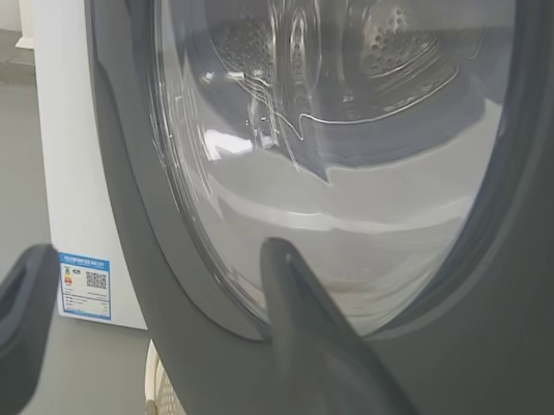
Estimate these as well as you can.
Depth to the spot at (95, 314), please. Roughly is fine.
62 centimetres
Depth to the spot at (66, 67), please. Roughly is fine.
44 centimetres
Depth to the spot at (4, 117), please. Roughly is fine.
103 centimetres
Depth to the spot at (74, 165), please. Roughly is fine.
50 centimetres
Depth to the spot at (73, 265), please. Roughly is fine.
57 centimetres
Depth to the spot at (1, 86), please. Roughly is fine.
116 centimetres
